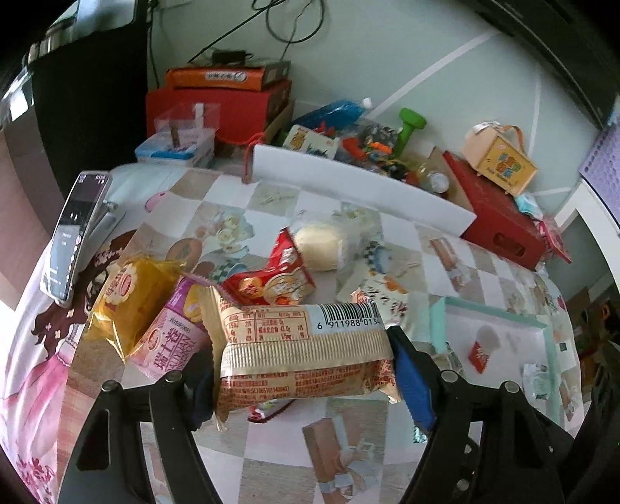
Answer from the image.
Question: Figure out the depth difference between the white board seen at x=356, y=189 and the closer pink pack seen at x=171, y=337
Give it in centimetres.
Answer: That's about 20.8 cm.

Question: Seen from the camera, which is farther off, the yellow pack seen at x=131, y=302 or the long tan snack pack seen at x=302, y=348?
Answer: That's the yellow pack.

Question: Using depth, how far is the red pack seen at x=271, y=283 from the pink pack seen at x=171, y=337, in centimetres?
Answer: About 9.2 cm.

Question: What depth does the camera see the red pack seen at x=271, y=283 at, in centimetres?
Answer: That's 18.5 cm.

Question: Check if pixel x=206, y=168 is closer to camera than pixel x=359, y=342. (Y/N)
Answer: N

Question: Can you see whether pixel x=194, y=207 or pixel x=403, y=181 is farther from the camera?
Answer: Probably pixel x=403, y=181.

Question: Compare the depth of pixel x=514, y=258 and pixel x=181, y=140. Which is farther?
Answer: Farther: pixel x=514, y=258

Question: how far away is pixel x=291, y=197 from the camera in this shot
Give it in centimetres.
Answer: 32.1 cm, roughly.

